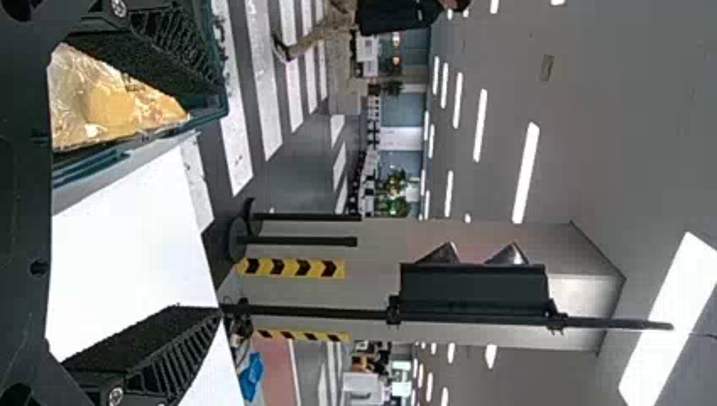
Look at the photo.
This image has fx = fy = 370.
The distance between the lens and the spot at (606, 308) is 254.4 centimeters.
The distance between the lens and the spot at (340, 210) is 843.6 centimeters.
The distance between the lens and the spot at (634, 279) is 234.9 centimeters.
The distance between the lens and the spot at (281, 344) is 387.7 centimeters.
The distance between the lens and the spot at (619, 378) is 247.1 centimeters.
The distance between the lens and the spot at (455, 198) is 835.1 centimeters.
